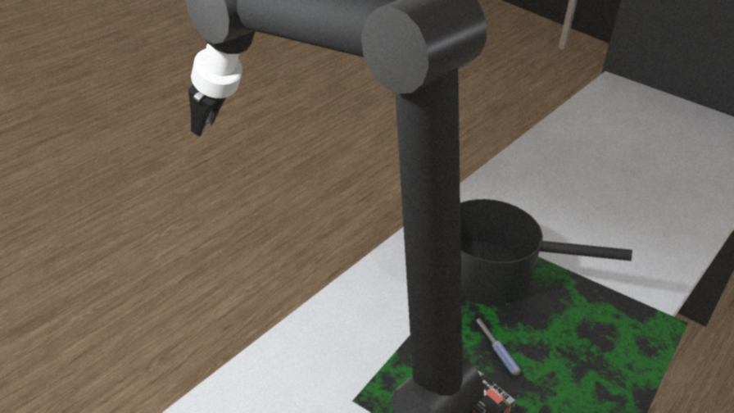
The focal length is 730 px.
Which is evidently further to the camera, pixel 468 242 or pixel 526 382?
pixel 468 242

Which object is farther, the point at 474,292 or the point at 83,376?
the point at 83,376

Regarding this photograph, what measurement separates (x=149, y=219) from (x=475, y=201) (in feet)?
5.38

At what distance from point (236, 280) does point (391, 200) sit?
74.7 centimetres

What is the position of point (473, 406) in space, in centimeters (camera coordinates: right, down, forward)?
(15.7, 29.4, 107.3)

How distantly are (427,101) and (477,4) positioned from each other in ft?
0.39

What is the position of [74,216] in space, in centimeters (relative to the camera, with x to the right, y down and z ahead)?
(-110.9, 3.9, 276.1)

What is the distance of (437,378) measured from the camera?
1017 millimetres

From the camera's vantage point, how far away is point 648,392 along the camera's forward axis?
1.29 m

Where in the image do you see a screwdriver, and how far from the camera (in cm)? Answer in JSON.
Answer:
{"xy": [500, 351], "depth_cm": 132.2}

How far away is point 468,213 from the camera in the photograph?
5.033 ft

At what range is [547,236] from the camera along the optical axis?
161.9 cm

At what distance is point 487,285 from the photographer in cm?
140.4

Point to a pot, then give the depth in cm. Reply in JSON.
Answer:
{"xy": [506, 242], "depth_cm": 156.4}

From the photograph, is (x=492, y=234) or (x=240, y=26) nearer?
(x=240, y=26)

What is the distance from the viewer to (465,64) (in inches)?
32.62

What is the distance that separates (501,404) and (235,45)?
0.72 metres

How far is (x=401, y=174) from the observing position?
879 mm

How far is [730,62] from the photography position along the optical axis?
6.682 ft
